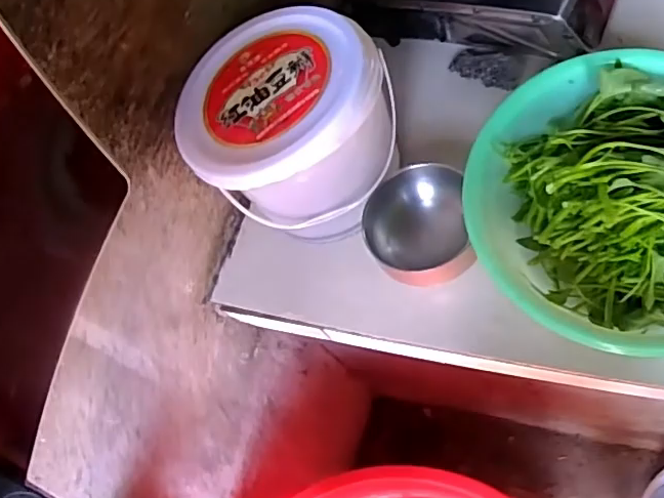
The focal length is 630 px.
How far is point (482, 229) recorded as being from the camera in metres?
0.614

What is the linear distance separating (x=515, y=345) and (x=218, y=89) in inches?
17.50

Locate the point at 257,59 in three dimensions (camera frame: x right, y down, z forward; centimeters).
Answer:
(-9.5, -21.1, 69.5)

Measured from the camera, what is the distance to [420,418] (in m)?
1.402

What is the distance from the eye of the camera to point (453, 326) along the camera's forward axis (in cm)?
72.0

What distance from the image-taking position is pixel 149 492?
2.494 ft

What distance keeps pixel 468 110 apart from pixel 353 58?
9.54 inches

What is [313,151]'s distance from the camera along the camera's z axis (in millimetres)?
624

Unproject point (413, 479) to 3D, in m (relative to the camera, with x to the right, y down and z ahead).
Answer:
(0.106, 0.336, 0.875)

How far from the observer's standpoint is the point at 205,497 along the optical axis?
870mm

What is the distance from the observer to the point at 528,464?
126.4cm

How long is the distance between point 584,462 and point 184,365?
0.912 meters

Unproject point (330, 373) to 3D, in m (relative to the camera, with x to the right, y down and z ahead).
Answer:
(-0.009, 0.244, 1.244)

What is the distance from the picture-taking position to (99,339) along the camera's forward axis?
672 millimetres

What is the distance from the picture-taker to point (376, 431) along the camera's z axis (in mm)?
1415
